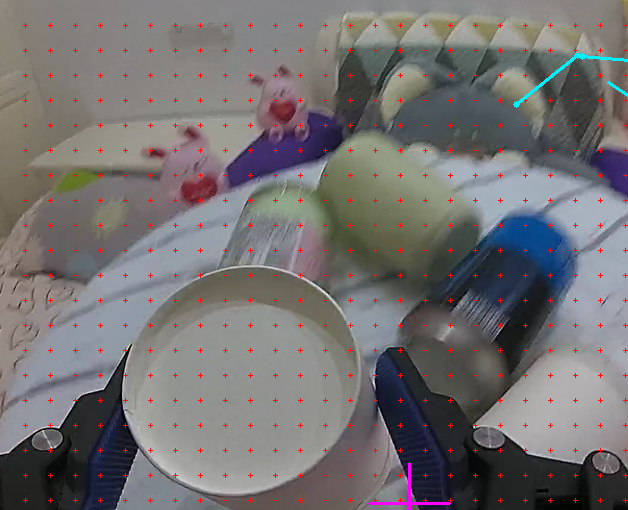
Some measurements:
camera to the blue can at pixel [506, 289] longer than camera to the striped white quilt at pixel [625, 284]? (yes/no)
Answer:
No
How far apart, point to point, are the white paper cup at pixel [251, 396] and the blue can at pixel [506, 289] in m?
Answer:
0.144 metres
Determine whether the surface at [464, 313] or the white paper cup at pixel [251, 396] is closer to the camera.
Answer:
The white paper cup at pixel [251, 396]
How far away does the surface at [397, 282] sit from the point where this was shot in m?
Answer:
0.282 metres
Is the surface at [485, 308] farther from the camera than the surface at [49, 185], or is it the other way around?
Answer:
The surface at [49, 185]
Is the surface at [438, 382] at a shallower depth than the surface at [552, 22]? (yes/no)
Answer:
Yes
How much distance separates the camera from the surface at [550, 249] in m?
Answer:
0.209 metres
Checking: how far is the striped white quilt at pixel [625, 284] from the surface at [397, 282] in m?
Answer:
0.171 metres
